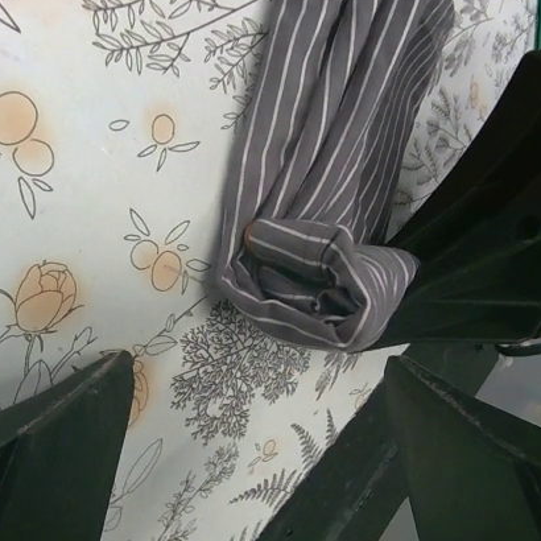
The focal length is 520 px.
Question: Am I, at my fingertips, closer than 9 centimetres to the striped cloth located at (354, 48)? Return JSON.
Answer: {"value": false}

